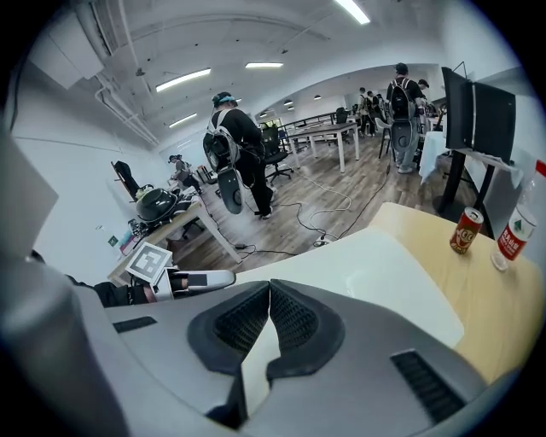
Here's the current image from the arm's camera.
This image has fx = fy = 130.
How much more remote from the camera is the spot at pixel [341, 187] than the spot at pixel [383, 211]?
A. 1.38m
B. 0.75m
=> A
Next: the spot at pixel [267, 238] or the spot at pixel [299, 166], which is closer to the camera?
A. the spot at pixel [299, 166]
B. the spot at pixel [267, 238]
=> B
What's the range from the camera to the spot at pixel [344, 172]?
A. 1.98m
B. 2.89m
=> A
depth of the spot at pixel [224, 209]
A. 2.46m
B. 0.71m
C. 1.32m
D. 4.58m
=> A
Report the point-to-point distance between the spot at pixel [274, 178] and the spot at pixel [341, 187].
A. 0.98m
B. 1.40m
=> B
